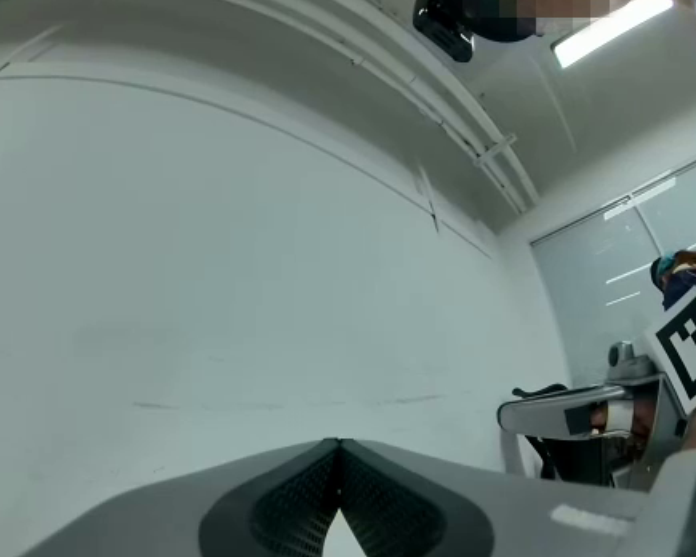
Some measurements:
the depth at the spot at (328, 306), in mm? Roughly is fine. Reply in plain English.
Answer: It's about 720 millimetres away.
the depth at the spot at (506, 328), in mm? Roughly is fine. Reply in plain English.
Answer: It's about 1577 millimetres away.
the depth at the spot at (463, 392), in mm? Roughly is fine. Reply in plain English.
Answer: It's about 953 millimetres away.
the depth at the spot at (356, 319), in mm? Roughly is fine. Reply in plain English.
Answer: It's about 762 millimetres away.
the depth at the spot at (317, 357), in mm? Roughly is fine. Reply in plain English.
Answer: It's about 622 millimetres away.
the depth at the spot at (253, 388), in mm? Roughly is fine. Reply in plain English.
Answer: It's about 489 millimetres away.
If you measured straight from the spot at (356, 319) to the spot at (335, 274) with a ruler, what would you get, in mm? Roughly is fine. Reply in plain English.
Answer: My estimate is 161 millimetres.
